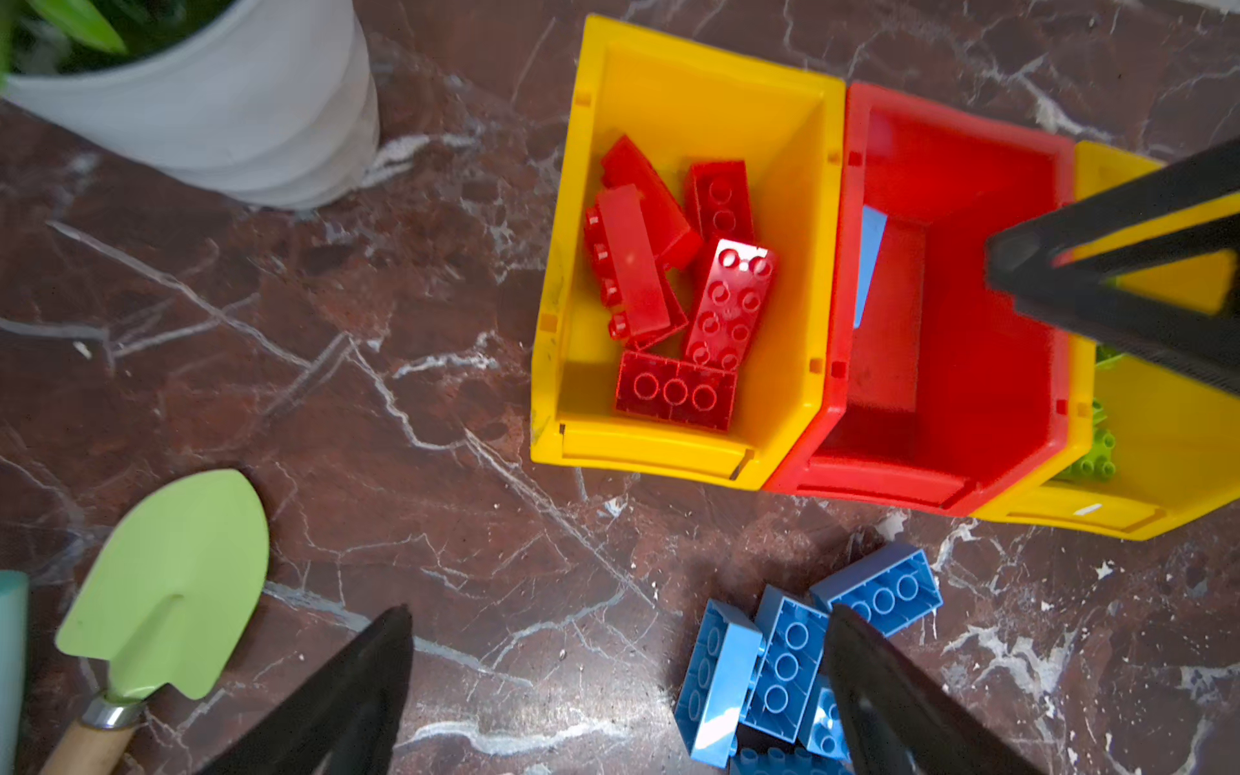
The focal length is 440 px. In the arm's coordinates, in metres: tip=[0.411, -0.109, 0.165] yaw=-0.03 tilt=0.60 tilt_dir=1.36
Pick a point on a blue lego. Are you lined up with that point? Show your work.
Blue lego: pixel (794, 625)
Going straight down, the gripper lands at: (579, 517)
Offset right in the image ≈ 0.116 m
Offset up in the image ≈ -0.053 m
Image right, in the arm's axes = (cos(yaw), sin(yaw)) = (cos(-0.03), sin(-0.03)) = (1.000, -0.030)
Image up, in the arm's axes = (-sin(yaw), cos(yaw)) = (0.030, 1.000)
Move = offset right × image right + offset up × image up = 0.116 × (1.000, -0.030) + (-0.053) × (0.030, 1.000) = (0.114, -0.056) m
Target = tip + move = (0.411, -0.109) + (0.114, -0.056) = (0.525, -0.165) m
Distance to move = √(0.114² + (-0.056)²) = 0.127 m
Lined up (within 0.02 m)? 0.127 ≥ 0.02, so no
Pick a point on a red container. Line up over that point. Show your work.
Red container: pixel (949, 372)
Going straight down, the gripper lands at: (579, 517)
Offset right in the image ≈ 0.215 m
Offset up in the image ≈ 0.076 m
Image right, in the arm's axes = (cos(yaw), sin(yaw)) = (cos(-0.03), sin(-0.03)) = (1.000, -0.030)
Image up, in the arm's axes = (-sin(yaw), cos(yaw)) = (0.030, 1.000)
Move = offset right × image right + offset up × image up = 0.215 × (1.000, -0.030) + 0.076 × (0.030, 1.000) = (0.217, 0.070) m
Target = tip + move = (0.411, -0.109) + (0.217, 0.070) = (0.628, -0.039) m
Distance to move = √(0.217² + 0.070²) = 0.228 m
Lined up before the move (within 0.02 m)? 0.228 ≥ 0.02, so no
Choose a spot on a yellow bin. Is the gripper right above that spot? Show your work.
Yellow bin: pixel (699, 103)
Going straight down, the gripper lands at: (579, 517)
Offset right in the image ≈ 0.052 m
Offset up in the image ≈ 0.189 m
Image right, in the arm's axes = (cos(yaw), sin(yaw)) = (cos(-0.03), sin(-0.03)) = (1.000, -0.030)
Image up, in the arm's axes = (-sin(yaw), cos(yaw)) = (0.030, 1.000)
Move = offset right × image right + offset up × image up = 0.052 × (1.000, -0.030) + 0.189 × (0.030, 1.000) = (0.058, 0.187) m
Target = tip + move = (0.411, -0.109) + (0.058, 0.187) = (0.469, 0.078) m
Distance to move = √(0.058² + 0.187²) = 0.196 m
Lined up (within 0.02 m)? 0.196 ≥ 0.02, so no
